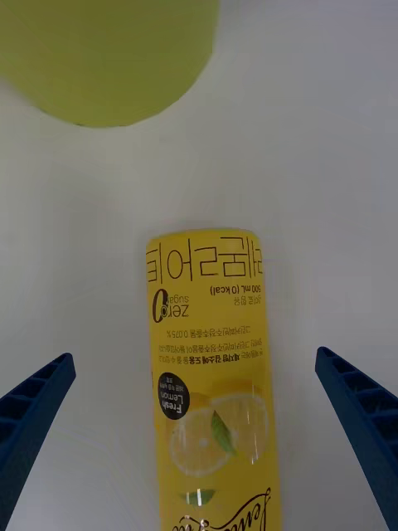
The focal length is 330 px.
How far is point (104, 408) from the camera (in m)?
0.203
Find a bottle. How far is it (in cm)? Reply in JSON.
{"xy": [211, 366], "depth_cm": 14.7}
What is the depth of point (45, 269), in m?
0.217
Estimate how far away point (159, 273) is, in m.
0.160
